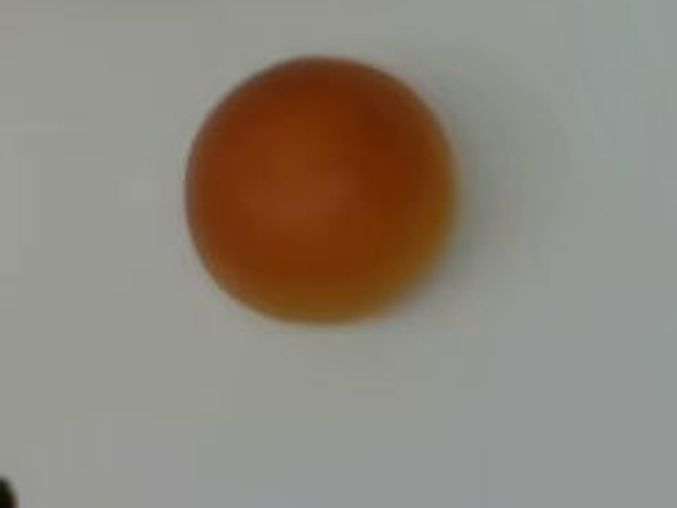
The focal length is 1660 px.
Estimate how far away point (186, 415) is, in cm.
40.6
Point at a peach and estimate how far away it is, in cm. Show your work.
Pixel: (321, 186)
Edge pixels: (186, 190), (457, 190)
Size in the image = 457 - 186 = 271 px
Physical size ≈ 6.4 cm
Distance from the camera = focal length · physical size / size in the image = 1660 · 6.4 / 271 = 39.2 cm
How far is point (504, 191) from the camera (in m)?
0.427
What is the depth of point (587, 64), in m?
0.441
